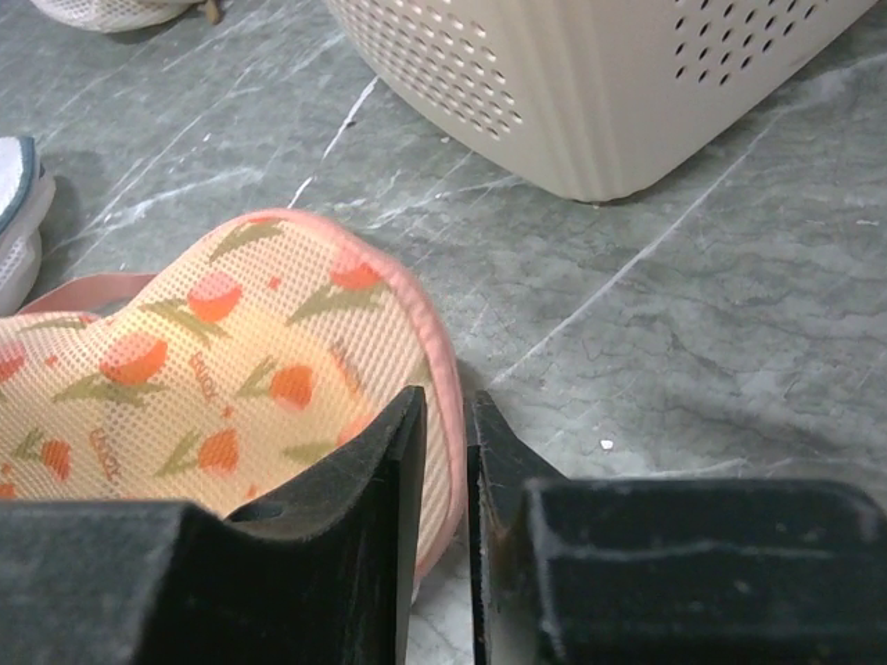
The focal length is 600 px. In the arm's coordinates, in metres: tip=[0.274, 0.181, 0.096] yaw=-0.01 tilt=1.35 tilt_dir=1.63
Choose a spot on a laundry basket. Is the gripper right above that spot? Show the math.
Laundry basket: at (584, 89)
Where the gripper would land: (531, 483)
Gap right in the image ~ 0.043 m
Gap up in the image ~ 0.107 m
Image right, in the arm's axes = (cos(yaw), sin(yaw)) = (cos(-0.01), sin(-0.01)) = (1.000, -0.010)
Image up, in the arm's axes = (-sin(yaw), cos(yaw)) = (0.010, 1.000)
Move = gap right * image right + gap up * image up = 0.043 * (1.000, -0.010) + 0.107 * (0.010, 1.000) = (0.044, 0.107) m
New position = tip + move = (0.274, 0.181) + (0.044, 0.107) = (0.318, 0.288) m
Length of the move = sqrt(0.044**2 + 0.107**2) = 0.116 m
Lined up (within 0.02 m)? 0.116 >= 0.02, so no
